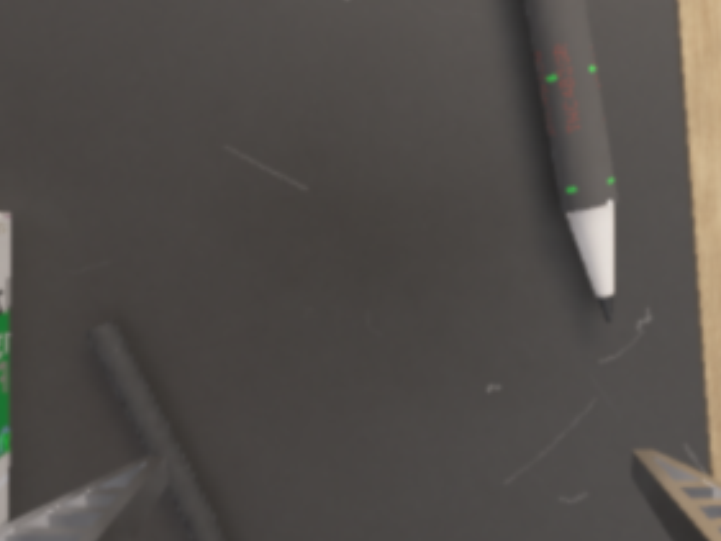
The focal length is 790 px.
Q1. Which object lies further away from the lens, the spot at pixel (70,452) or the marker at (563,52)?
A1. The spot at pixel (70,452)

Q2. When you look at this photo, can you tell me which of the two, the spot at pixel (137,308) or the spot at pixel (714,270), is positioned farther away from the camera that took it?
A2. The spot at pixel (714,270)

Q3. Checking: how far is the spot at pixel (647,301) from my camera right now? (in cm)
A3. ~17.6 centimetres

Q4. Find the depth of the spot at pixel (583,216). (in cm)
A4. ~16.4 centimetres

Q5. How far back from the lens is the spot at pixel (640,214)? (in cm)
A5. ~17.3 centimetres

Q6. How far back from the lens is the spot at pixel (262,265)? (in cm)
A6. ~17.9 centimetres

